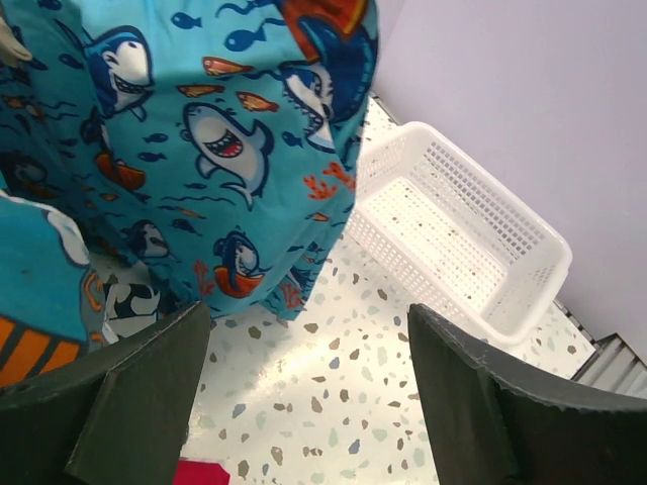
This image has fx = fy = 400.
Query: Depth check: which is nearer the camera, the white basket at x=455, y=232 or the shorts at x=203, y=132?
(1) the white basket (2) the shorts
Result: (2)
Query: camera to the spot at pixel x=374, y=101 distance pls
(1) 87.7cm (2) 51.0cm
Result: (1)
Query: Compare the spot at pixel x=302, y=199 with the spot at pixel x=123, y=18: which one is closer to the camera?
(1) the spot at pixel x=302, y=199 (2) the spot at pixel x=123, y=18
Result: (2)
Query: is the spot at pixel x=134, y=65 behind the spot at pixel x=582, y=219 depth-wise
(1) Yes (2) No
Result: (2)
Query: How far does the camera sit from the spot at pixel x=170, y=116?
(1) 10.6cm (2) 20.9cm (3) 81.2cm (4) 41.2cm
Result: (2)
